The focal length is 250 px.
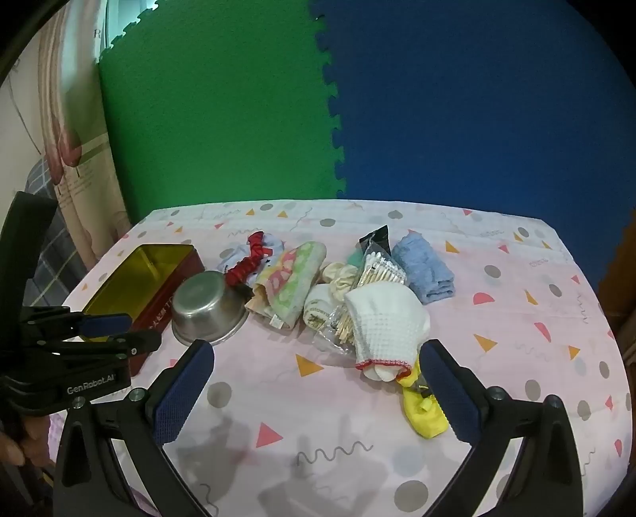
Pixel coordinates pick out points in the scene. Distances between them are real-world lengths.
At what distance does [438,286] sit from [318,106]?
41.6 centimetres

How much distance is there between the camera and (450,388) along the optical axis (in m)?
0.074

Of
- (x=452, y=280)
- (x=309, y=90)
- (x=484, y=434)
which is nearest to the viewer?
(x=484, y=434)

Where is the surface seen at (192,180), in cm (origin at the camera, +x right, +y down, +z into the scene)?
(-35.8, -26.1, 60.9)

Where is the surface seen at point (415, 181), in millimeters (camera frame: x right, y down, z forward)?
(214, -195, 477)

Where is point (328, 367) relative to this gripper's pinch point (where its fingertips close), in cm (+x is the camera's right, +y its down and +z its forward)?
(1.2, 6.7, 12.1)

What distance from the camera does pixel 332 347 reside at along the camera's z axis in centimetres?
26.8

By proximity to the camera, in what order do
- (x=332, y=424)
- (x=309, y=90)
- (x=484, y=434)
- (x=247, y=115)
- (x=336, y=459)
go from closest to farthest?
1. (x=484, y=434)
2. (x=336, y=459)
3. (x=332, y=424)
4. (x=309, y=90)
5. (x=247, y=115)

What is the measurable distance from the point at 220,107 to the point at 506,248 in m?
0.696

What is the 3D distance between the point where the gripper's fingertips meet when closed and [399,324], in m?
0.107

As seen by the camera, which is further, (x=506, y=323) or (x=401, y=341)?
(x=506, y=323)

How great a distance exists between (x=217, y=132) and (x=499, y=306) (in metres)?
0.682

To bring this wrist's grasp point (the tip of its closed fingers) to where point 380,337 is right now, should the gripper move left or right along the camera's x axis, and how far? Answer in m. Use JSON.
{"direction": "right", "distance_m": 0.054}

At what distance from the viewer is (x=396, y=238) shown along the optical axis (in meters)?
0.412

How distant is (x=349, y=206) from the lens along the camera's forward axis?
50.9cm

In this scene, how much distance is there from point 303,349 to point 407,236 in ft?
0.737

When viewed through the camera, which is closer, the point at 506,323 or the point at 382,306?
the point at 382,306

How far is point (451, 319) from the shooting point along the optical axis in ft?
0.898

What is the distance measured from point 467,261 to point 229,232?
462mm

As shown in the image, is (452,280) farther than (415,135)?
No

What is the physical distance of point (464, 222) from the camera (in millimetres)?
430

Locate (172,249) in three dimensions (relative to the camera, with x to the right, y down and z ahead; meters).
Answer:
(-0.266, -0.039, 0.397)

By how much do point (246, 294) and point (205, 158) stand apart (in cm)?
44.8

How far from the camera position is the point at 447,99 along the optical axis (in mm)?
340

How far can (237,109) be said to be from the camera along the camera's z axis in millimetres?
459

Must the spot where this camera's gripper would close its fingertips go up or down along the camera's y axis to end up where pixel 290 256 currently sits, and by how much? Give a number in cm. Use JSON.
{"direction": "up", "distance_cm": 5.5}

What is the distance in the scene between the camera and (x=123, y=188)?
27.14 inches
